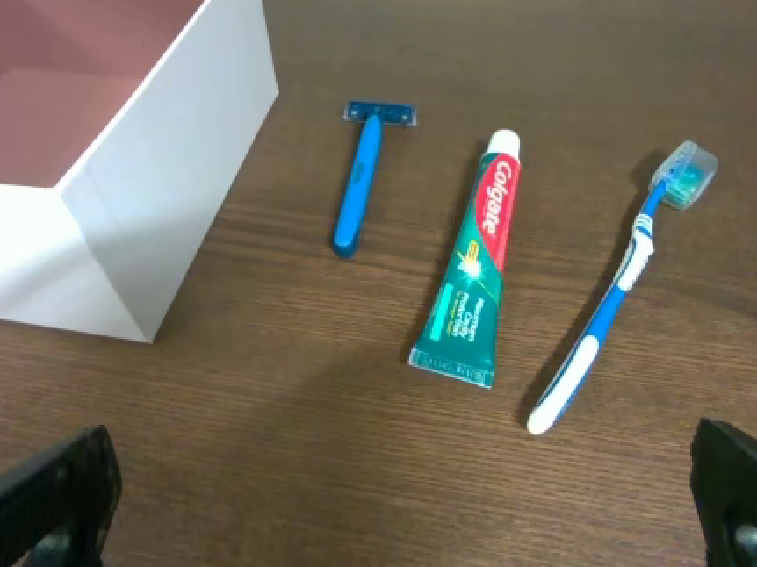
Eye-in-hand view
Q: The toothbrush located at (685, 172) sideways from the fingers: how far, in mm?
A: right by 153
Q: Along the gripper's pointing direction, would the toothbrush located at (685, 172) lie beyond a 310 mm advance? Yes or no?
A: No.
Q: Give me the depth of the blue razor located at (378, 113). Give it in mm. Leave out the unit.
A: 340
